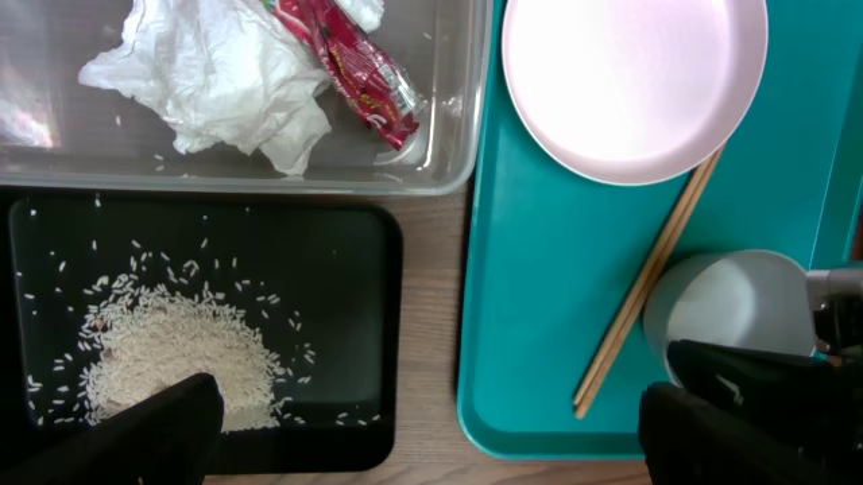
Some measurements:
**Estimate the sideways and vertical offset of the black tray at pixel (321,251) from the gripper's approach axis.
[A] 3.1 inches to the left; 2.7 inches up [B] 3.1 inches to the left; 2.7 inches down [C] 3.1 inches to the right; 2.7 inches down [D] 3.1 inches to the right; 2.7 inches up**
B

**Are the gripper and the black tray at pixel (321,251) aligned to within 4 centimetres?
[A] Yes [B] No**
B

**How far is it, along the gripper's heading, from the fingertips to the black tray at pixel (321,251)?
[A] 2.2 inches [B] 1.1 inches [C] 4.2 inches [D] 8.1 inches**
D

